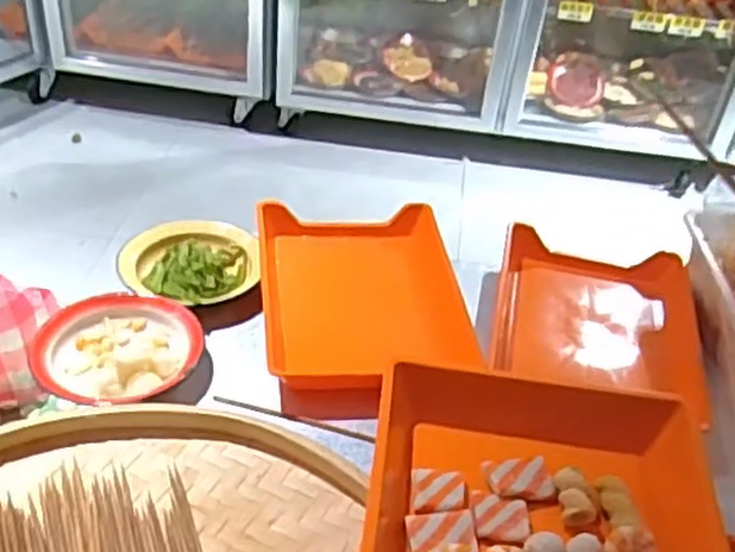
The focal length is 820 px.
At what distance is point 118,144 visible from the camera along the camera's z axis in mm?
2279

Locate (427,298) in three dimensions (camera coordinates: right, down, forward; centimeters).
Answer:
(6.3, 2.5, 86.8)

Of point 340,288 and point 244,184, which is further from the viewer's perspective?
point 244,184

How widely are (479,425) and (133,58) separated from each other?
2.06 m

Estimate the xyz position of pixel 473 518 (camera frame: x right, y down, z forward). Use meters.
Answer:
(0.080, 0.183, 0.606)

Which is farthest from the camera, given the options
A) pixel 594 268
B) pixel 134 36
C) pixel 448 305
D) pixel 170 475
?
pixel 134 36

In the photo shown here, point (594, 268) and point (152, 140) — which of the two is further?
point (152, 140)

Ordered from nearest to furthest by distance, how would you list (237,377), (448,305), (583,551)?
(583,551) → (237,377) → (448,305)

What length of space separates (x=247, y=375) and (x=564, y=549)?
342mm

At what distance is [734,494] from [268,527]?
415 millimetres

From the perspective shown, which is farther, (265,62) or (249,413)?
(265,62)

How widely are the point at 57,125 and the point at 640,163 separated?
1.68 meters

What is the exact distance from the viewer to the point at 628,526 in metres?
0.59

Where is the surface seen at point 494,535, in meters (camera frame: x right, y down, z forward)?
(0.095, 0.194, 0.599)

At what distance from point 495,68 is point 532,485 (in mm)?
1661

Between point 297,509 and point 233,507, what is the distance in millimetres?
52

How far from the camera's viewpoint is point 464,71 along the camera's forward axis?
235.7 centimetres

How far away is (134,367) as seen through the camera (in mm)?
743

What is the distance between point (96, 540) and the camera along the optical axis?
1.984ft

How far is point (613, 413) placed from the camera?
701 mm

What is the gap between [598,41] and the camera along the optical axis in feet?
8.95

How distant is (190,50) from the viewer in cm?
243.7

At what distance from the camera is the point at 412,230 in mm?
967
